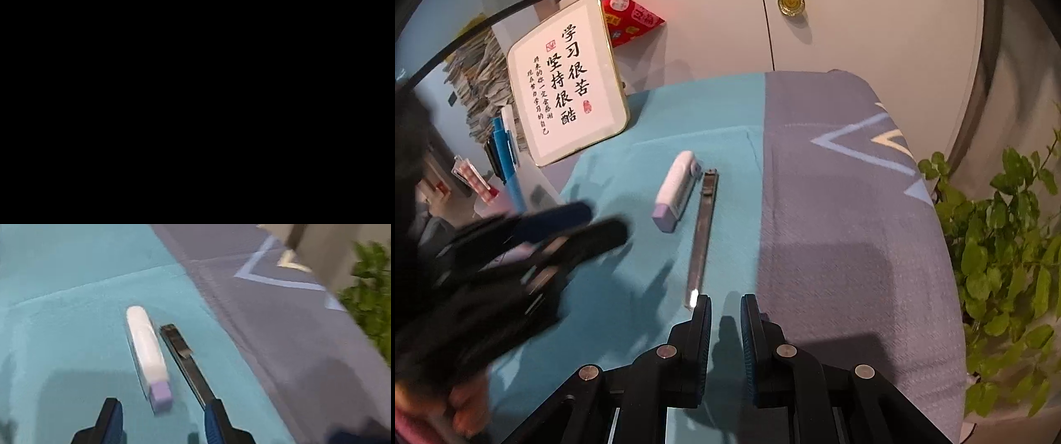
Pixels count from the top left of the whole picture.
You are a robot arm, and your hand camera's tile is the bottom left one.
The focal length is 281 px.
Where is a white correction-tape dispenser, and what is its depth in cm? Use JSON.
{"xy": [148, 354], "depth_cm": 17.8}
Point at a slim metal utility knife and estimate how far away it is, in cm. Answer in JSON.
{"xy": [189, 365], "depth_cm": 19.7}
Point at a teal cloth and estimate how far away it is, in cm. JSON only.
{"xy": [74, 331], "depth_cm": 21.3}
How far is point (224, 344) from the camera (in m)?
0.22
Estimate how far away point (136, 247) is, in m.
0.29
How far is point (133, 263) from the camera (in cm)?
27.2
